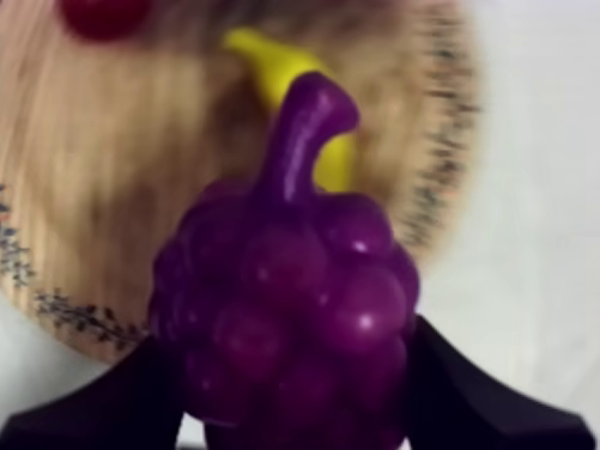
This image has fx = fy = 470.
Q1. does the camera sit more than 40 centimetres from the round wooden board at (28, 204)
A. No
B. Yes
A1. A. No

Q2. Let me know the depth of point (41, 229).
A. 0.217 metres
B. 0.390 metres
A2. A. 0.217 metres

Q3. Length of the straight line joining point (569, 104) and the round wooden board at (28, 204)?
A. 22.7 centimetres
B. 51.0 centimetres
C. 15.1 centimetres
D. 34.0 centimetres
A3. D. 34.0 centimetres

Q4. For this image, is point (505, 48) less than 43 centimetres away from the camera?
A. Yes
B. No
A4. A. Yes

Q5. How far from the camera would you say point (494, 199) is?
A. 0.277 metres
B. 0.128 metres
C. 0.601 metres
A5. A. 0.277 metres

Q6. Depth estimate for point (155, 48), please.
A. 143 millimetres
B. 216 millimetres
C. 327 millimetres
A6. B. 216 millimetres

